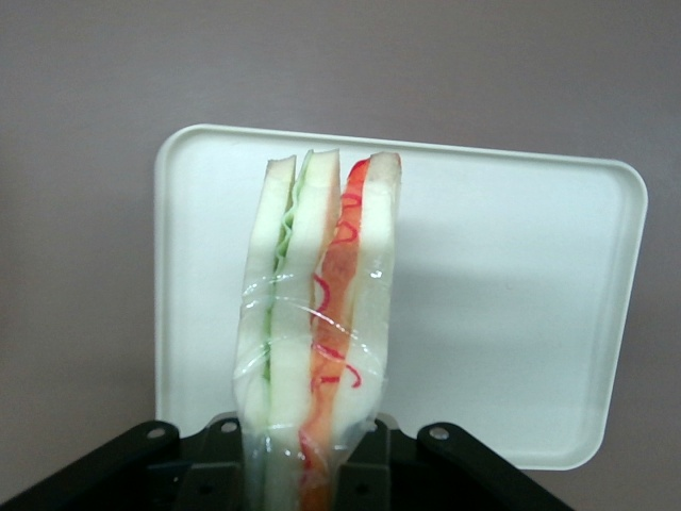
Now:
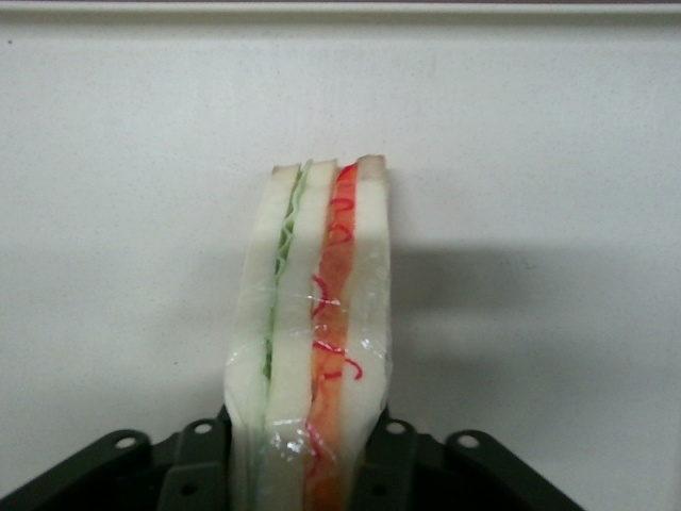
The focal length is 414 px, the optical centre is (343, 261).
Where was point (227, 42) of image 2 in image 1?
[355, 153]
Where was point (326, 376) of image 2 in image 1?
moved
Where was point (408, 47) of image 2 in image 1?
[453, 164]
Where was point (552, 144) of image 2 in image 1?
[526, 221]
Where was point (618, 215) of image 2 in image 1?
[559, 262]
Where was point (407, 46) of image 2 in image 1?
[452, 163]
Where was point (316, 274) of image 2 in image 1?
moved
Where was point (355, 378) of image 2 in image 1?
moved
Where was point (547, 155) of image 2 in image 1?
[523, 227]
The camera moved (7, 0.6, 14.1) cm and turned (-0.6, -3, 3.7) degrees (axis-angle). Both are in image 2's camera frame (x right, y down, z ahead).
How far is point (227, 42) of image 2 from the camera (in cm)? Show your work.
Match in image 1: (355, 153)
Lens distortion: small
With the camera's turn undone = (355, 153) rotated by (0.6, 3, -3.7) degrees = (370, 147)
Shift in x = 370 − 227 = 143 px
Pixels from centre = 370 − 343 = 27 px
Depth = (focal length × move right − pixels from centre × move ahead) / shift = (414 × 7 − 27 × 14.1) / 143 = (2898 − 380.7) / 143 = 2517.3 / 143 = 17.6 cm
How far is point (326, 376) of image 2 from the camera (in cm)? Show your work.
Match in image 1: it moved, so can't triangulate
Estimated depth ≈ 11.4 cm
